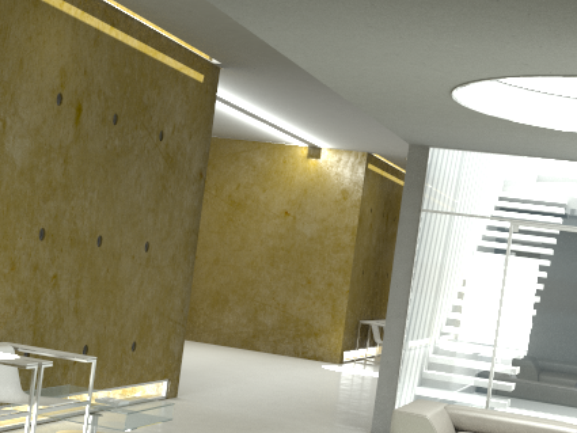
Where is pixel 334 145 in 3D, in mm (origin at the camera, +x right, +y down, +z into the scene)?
(695, -1065, 18347)

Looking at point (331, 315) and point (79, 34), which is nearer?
point (79, 34)

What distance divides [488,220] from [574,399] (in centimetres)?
176

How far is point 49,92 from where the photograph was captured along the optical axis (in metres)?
8.68

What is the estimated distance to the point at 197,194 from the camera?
38.7ft

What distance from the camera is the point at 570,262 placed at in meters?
10.7

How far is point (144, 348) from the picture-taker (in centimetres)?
1093

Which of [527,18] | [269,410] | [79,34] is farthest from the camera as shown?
[269,410]

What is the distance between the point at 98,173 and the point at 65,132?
69cm

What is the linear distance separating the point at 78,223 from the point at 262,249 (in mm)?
9721

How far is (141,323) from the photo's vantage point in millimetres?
10798

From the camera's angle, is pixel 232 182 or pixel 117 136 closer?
pixel 117 136

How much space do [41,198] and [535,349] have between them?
182 inches

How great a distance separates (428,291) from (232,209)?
8.44 m

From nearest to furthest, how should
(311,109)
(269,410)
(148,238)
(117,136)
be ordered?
1. (117,136)
2. (148,238)
3. (269,410)
4. (311,109)

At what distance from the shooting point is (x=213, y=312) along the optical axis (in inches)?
753

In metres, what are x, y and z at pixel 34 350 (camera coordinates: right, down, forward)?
(-1.77, 0.93, 8.29)

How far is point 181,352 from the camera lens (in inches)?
466

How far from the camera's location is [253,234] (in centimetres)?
1904

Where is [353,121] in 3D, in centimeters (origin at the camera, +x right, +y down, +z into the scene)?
(80, -117, 1500)

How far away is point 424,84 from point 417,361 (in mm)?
4026

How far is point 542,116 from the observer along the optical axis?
877 centimetres

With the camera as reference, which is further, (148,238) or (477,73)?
(148,238)
